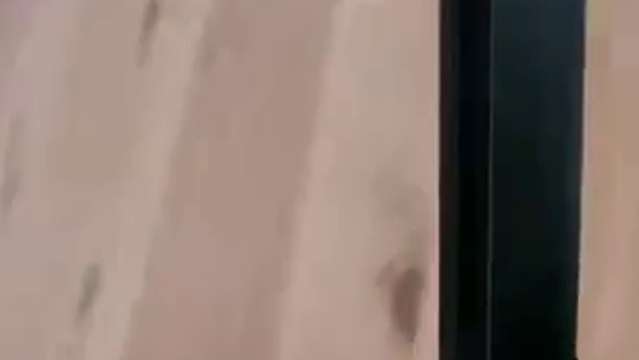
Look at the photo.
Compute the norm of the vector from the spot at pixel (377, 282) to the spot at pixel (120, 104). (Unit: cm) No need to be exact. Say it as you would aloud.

Ten centimetres.

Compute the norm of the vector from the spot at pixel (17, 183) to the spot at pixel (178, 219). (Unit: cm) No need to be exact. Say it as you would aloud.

Five centimetres.

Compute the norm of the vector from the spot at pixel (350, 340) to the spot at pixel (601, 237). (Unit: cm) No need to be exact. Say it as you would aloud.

Ten centimetres.

